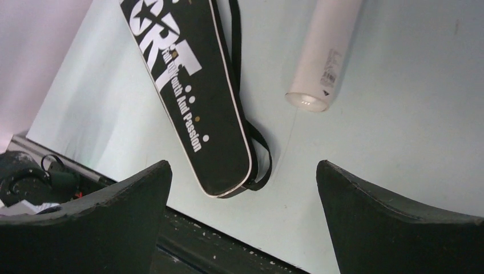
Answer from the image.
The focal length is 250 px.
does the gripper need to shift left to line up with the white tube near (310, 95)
No
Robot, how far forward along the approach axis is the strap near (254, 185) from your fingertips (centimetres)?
9.2
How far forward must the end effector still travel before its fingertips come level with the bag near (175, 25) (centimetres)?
40.4
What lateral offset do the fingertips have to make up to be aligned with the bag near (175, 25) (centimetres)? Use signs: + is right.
-13.7
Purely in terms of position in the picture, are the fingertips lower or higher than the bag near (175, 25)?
Lower
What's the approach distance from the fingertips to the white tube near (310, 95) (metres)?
0.170
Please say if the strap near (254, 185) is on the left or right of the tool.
right
